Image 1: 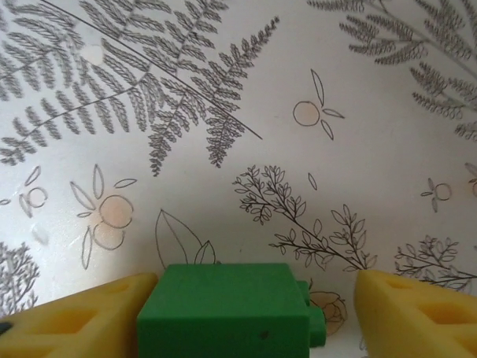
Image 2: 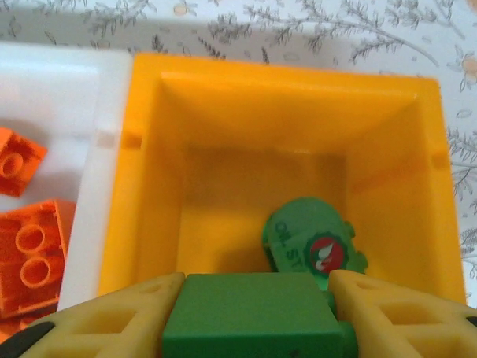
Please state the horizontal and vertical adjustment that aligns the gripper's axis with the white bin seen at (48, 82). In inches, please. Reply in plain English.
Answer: Needs 3.0 inches to the left and 2.1 inches up to point at the white bin seen at (48, 82).
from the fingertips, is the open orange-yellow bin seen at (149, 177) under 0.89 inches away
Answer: no
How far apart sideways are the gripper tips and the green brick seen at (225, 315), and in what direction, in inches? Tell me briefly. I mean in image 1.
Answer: Approximately 0.3 inches to the left.
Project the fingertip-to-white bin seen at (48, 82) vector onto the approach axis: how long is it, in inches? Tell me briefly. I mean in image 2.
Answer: Estimated 1.8 inches.
